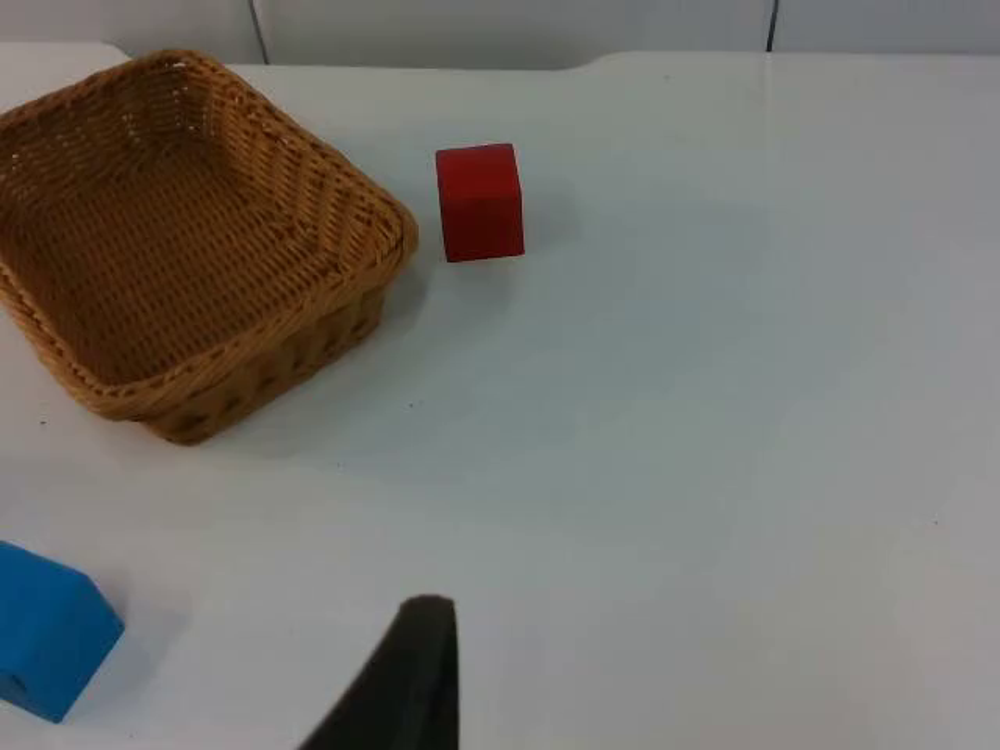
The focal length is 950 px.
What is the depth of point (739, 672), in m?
0.403
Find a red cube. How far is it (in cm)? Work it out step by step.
Location: (477, 202)
Opposite edges: (475, 145), (487, 259)
Size in pixels = sqrt((487 - 475)^2 + (259 - 145)^2) = 115 px
Physical size: about 6.8 cm
Distance = focal length * physical size / size in pixels = 950 * 6.8 / 115 = 56.2 cm
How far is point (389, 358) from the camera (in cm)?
53.5
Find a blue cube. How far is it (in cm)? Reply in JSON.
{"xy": [49, 628], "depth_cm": 38.7}
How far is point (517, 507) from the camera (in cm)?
46.5
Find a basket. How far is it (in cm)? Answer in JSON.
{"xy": [321, 158], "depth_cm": 55.2}
